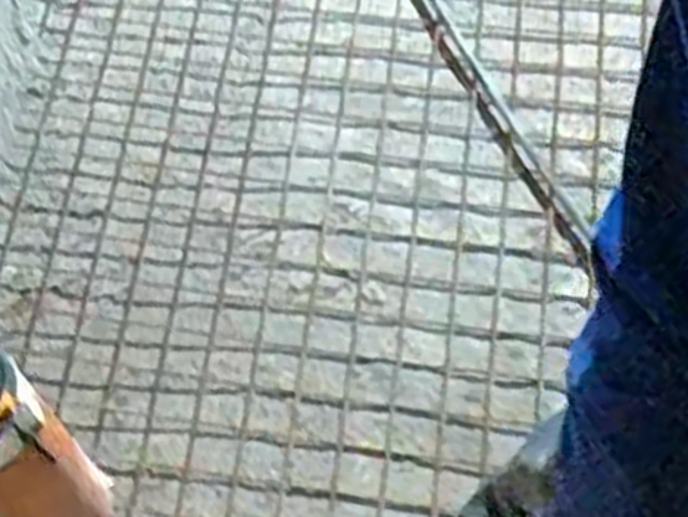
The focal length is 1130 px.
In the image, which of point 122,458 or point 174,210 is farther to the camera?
point 174,210

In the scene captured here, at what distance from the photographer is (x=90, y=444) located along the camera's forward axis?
1283mm

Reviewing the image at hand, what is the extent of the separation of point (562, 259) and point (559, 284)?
37 millimetres

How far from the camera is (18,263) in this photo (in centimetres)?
139.3

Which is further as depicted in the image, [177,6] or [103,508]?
[177,6]

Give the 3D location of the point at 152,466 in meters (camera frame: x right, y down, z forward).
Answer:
(-0.220, 0.239, 1.285)

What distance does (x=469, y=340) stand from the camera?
1.357m

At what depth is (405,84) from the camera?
1.515 meters

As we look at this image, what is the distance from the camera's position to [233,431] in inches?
51.30

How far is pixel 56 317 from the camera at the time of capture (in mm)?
1373

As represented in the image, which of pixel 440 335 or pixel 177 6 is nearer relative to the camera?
pixel 440 335

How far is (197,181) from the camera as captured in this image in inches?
56.75

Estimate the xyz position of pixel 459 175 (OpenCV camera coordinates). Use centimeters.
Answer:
(14.7, -10.7, 145.9)

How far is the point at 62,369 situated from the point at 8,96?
1.203 ft

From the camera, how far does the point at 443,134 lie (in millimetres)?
1483

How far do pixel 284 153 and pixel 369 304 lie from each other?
0.240 m

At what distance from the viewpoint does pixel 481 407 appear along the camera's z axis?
1.333 meters

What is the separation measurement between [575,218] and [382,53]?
346 mm

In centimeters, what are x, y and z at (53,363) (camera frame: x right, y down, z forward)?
(-34.9, 12.7, 133.8)

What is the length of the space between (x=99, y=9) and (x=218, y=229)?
1.279 feet

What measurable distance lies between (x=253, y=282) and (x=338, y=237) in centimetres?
12.5
